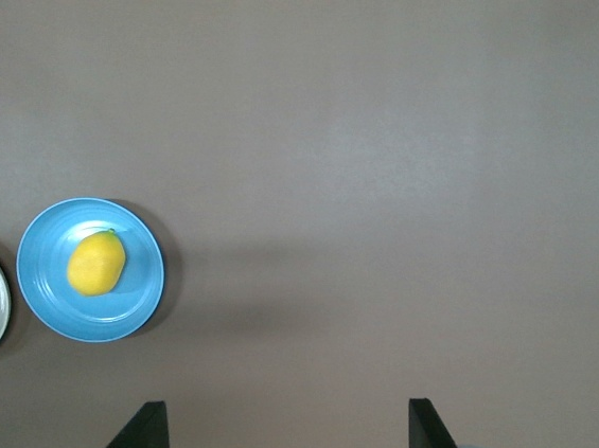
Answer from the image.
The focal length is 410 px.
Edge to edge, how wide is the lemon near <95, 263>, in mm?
80 millimetres
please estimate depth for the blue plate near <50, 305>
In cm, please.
55.9 centimetres
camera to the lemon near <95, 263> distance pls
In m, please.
0.506 metres
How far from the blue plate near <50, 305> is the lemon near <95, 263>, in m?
0.122 metres
